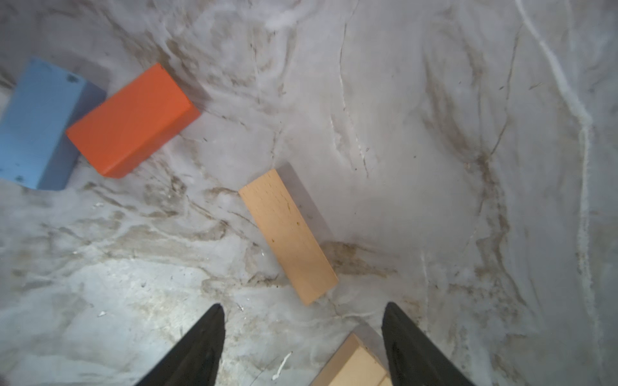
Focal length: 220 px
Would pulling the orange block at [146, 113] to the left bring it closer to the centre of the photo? No.
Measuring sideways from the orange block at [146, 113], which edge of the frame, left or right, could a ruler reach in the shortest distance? Left.
